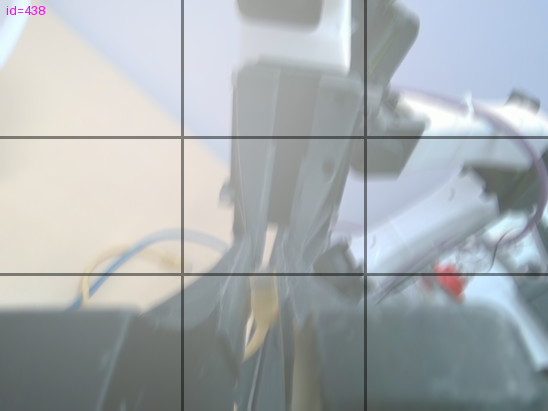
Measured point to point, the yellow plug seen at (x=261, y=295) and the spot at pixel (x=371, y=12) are 18.7 centimetres apart.
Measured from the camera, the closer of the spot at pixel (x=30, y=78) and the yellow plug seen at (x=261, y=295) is the yellow plug seen at (x=261, y=295).
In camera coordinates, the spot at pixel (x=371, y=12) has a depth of 20.9 centimetres.
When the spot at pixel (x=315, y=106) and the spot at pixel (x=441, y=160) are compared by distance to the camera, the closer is the spot at pixel (x=315, y=106).
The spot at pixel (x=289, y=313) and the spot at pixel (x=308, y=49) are 14.3 centimetres apart.
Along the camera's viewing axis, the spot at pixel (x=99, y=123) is 51.2 centimetres out.
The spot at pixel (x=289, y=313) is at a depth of 7.3 centimetres.
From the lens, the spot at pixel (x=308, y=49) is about 16.9 centimetres away.
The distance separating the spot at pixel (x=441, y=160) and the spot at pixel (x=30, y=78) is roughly 54.5 centimetres.
